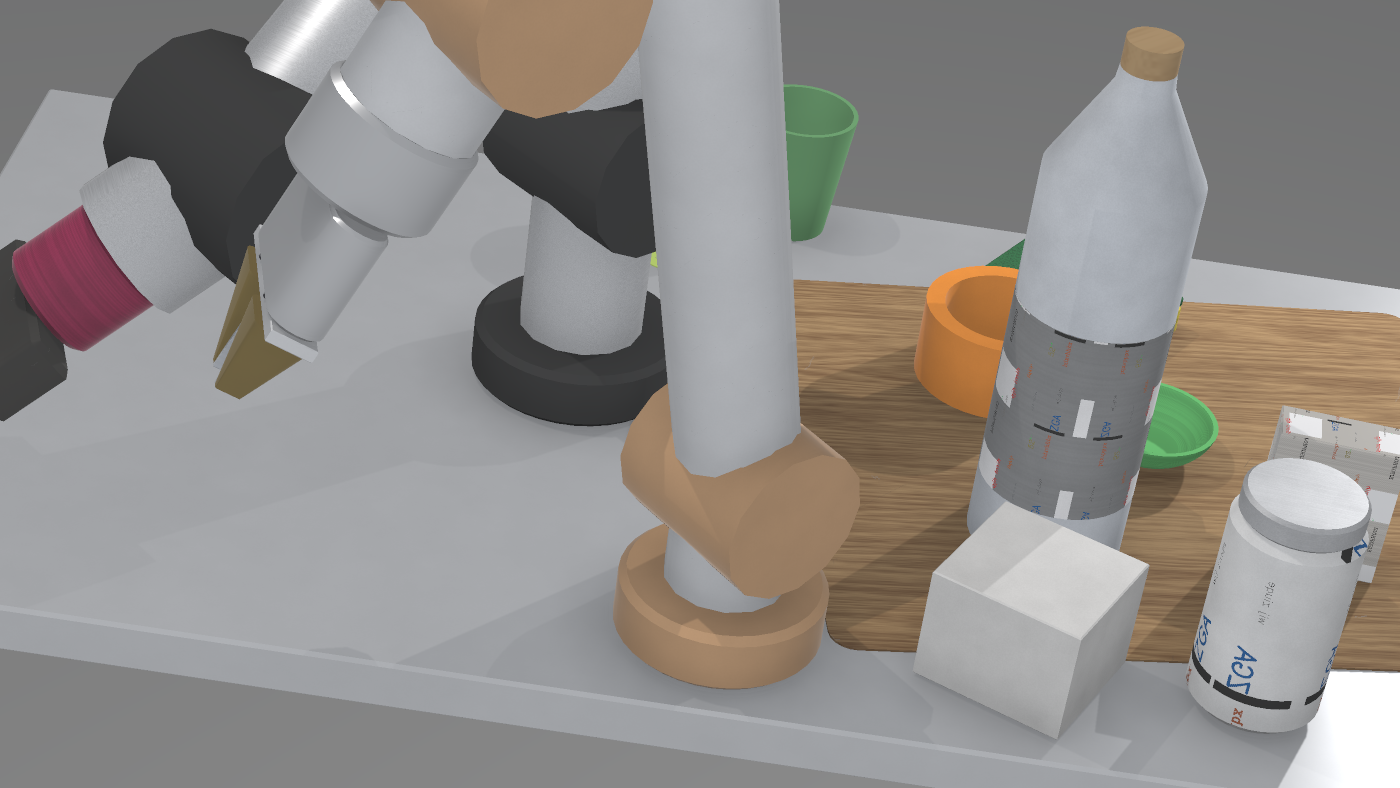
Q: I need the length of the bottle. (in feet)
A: Approx. 0.9 ft
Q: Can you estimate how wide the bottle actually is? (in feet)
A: Approx. 0.3 ft
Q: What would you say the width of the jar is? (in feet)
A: Approx. 0.2 ft
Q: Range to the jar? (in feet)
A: Approx. 5.0 ft
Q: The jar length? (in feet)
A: Approx. 0.5 ft
